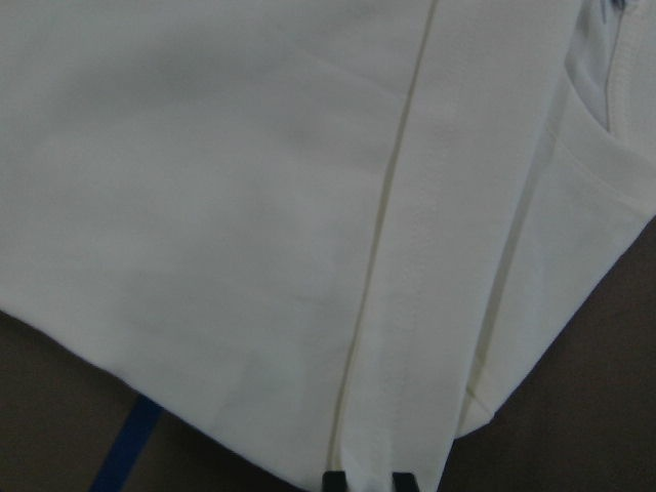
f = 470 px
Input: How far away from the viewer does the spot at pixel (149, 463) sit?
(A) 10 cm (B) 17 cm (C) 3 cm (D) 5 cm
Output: B
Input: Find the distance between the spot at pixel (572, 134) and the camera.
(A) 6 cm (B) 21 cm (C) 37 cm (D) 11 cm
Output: B
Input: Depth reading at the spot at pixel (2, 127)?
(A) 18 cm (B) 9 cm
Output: A
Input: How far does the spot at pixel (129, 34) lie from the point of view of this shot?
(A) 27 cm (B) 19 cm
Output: B
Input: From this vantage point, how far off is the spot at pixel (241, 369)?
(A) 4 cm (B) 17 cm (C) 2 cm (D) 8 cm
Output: B
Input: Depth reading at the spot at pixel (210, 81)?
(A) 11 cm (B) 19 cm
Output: B
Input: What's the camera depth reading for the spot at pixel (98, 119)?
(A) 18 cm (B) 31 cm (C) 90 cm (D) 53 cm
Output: A
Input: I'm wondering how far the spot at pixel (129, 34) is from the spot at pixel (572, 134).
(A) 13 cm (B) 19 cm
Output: B
